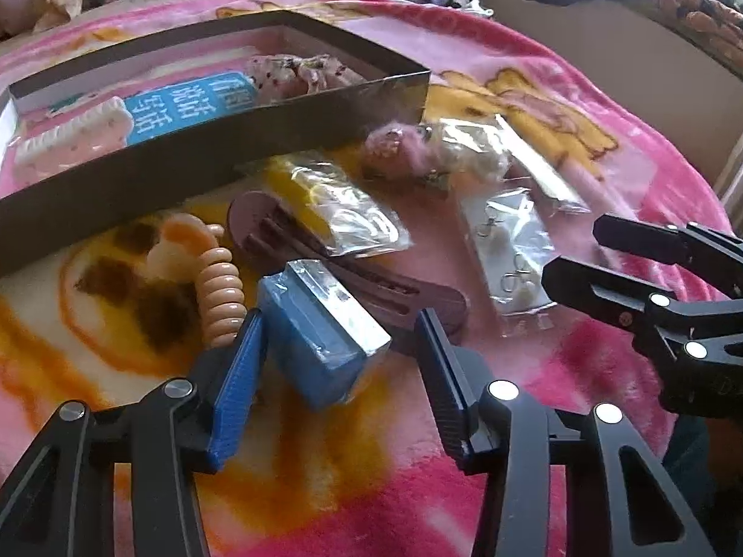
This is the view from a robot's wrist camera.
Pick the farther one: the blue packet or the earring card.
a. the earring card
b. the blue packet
a. the earring card
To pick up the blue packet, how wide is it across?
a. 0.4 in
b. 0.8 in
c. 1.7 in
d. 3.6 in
c. 1.7 in
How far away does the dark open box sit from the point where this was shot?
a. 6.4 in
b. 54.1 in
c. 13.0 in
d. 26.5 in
a. 6.4 in
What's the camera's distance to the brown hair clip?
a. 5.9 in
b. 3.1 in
a. 5.9 in
